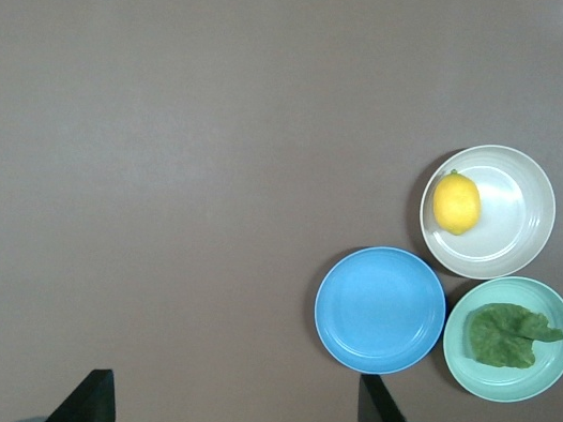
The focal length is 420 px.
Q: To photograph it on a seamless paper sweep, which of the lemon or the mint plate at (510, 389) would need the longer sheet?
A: The mint plate
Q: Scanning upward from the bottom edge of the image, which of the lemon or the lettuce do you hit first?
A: The lettuce
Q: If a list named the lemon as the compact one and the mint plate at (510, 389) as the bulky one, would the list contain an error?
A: No
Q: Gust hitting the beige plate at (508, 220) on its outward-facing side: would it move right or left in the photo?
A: Left
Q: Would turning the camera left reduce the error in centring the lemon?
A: No
